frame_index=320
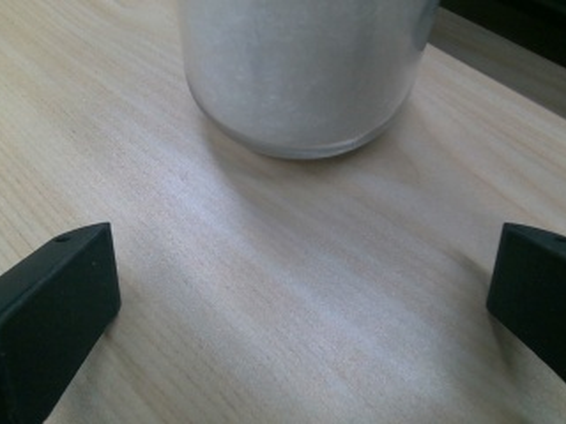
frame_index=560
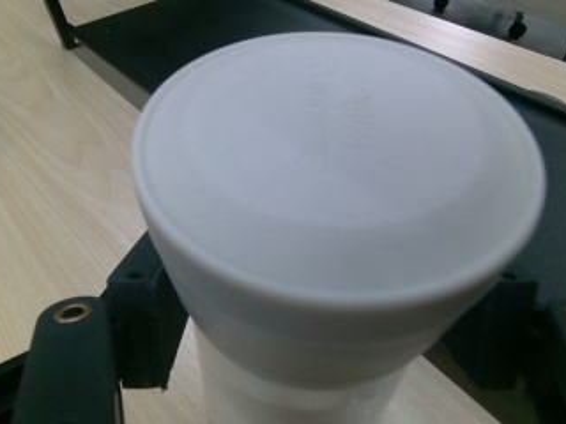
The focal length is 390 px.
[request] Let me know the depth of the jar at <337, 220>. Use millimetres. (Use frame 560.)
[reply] 53 mm
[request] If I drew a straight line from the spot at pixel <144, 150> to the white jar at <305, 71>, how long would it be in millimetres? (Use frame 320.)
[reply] 76 mm
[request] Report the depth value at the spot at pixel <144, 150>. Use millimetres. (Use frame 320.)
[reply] 151 mm
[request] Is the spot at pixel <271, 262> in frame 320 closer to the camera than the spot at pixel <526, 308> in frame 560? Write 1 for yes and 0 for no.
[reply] 0
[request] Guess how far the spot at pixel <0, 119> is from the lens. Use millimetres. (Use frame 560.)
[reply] 278 mm
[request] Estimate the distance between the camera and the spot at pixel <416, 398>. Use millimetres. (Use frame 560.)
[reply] 165 mm
